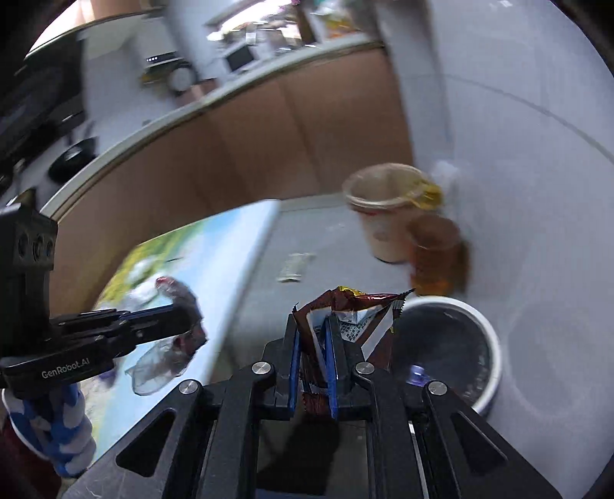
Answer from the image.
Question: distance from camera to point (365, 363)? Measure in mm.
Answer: Depth: 81 millimeters.

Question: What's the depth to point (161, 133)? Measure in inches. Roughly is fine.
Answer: 29 inches or so.

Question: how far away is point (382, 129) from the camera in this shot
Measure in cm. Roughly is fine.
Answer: Approximately 83 centimeters.

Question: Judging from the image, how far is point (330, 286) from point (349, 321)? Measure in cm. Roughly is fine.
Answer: It comes to 73 centimeters.

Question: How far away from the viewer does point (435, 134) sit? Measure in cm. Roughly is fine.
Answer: It's roughly 63 centimeters from the lens.

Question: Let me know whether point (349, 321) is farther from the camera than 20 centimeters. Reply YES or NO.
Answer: NO

